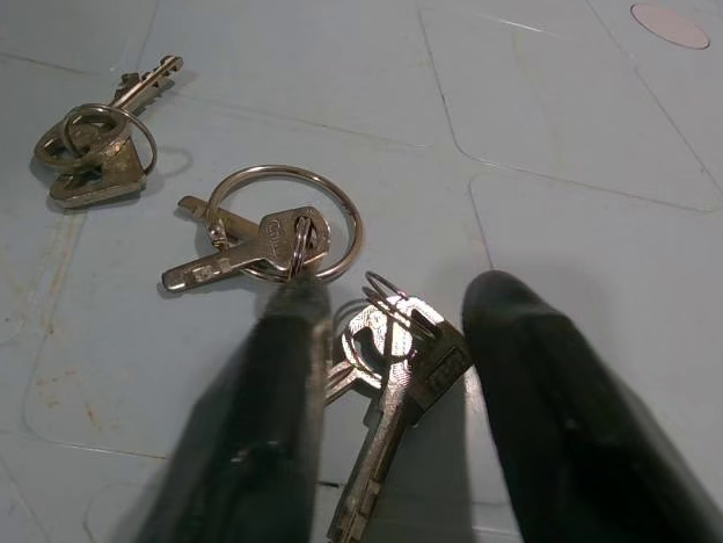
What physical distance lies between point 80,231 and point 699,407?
0.160 m

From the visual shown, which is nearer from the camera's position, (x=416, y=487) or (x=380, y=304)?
(x=416, y=487)

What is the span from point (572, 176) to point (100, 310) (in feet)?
0.495

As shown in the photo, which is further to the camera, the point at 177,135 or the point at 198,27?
the point at 198,27

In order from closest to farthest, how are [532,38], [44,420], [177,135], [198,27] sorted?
[44,420] < [177,135] < [198,27] < [532,38]

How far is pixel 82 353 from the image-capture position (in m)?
0.095

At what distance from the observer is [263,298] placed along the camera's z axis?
0.362ft

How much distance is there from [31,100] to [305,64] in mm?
85

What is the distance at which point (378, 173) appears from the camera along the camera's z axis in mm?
142

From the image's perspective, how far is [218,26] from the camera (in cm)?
16.7

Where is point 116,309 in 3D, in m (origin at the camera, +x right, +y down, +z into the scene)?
(-0.054, 0.008, 0.102)

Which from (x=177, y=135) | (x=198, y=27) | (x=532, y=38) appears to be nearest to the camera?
(x=177, y=135)

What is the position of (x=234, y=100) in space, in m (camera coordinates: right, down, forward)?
(-0.040, -0.054, 0.147)

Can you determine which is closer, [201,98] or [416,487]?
[416,487]

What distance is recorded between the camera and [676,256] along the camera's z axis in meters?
0.152

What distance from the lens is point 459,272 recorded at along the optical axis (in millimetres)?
127

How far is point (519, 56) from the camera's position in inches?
8.08

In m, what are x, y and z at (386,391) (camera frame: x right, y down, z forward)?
(0.005, 0.026, 0.102)

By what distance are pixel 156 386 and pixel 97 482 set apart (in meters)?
0.019

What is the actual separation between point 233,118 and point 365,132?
42 mm

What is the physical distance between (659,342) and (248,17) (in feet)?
0.578

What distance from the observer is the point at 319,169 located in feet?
0.452

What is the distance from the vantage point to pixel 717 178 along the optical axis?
18.4 cm
